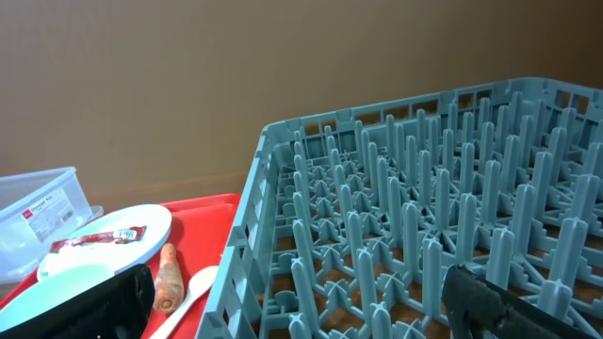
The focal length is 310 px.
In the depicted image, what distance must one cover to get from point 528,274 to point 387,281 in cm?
13.3

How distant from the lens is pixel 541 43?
0.520 m

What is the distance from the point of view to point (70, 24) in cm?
55.2

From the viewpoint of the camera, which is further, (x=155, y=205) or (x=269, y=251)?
(x=155, y=205)

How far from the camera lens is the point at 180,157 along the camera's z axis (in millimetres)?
651

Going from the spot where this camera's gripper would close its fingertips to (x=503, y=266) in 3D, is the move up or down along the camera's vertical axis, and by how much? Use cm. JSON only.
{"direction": "down", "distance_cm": 4.2}

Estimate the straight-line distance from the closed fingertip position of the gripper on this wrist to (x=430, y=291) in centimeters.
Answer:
20.1

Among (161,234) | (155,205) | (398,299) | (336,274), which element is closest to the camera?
(398,299)

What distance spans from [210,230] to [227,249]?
0.751ft

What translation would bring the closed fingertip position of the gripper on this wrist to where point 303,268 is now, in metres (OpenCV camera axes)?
(0.005, 0.045, 0.147)

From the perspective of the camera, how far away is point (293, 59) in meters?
0.558

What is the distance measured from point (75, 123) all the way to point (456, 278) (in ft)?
2.479

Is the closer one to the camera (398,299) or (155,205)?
(398,299)

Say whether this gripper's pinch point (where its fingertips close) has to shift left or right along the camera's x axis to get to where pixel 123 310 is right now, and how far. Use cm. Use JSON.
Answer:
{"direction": "left", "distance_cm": 4.5}

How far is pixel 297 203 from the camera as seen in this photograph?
0.389 m

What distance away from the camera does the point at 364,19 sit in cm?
52.4

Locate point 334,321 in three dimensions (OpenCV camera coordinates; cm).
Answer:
(3.5, 14.7, 29.1)

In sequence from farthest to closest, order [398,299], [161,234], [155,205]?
[155,205], [161,234], [398,299]

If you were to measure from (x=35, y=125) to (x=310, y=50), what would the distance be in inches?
23.48

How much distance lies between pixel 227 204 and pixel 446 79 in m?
0.454

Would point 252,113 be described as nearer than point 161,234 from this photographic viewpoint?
No

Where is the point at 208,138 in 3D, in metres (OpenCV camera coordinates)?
(-0.184, -0.061, 0.629)

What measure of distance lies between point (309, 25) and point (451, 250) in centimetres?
42.2

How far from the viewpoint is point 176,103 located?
1.973ft

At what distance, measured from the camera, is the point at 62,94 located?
0.607 metres

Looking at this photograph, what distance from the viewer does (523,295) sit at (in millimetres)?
274

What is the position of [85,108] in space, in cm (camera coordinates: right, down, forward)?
(-43.4, -12.2, 61.6)
